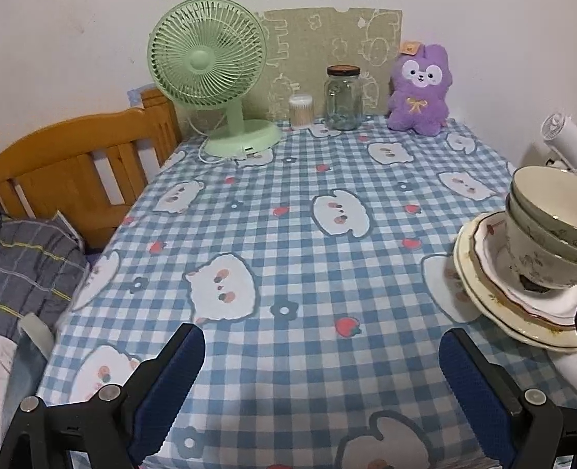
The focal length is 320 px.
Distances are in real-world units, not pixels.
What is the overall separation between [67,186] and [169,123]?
443 mm

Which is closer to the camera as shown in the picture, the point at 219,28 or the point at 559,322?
the point at 559,322

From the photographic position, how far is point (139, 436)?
0.06 m

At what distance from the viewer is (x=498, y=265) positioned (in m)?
0.28

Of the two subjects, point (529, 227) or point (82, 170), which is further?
point (82, 170)

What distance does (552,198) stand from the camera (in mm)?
246

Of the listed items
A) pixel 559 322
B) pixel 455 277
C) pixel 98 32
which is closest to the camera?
pixel 559 322

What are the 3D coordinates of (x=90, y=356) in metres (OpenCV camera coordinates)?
(-0.220, 0.130, 0.280)

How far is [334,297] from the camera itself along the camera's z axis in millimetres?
319

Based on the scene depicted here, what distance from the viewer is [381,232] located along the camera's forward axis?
15.45 inches

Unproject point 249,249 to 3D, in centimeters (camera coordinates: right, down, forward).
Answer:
(-4.8, 1.9, 39.3)

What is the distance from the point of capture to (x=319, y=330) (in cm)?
29.1

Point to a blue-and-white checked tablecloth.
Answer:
(291, 251)

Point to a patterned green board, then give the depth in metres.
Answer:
(333,39), 0.624 metres

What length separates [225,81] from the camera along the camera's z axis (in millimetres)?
496

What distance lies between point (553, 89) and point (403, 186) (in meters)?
0.70

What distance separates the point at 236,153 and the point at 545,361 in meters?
0.60

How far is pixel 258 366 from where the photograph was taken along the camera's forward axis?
0.27 meters

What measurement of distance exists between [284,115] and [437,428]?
2.362 ft
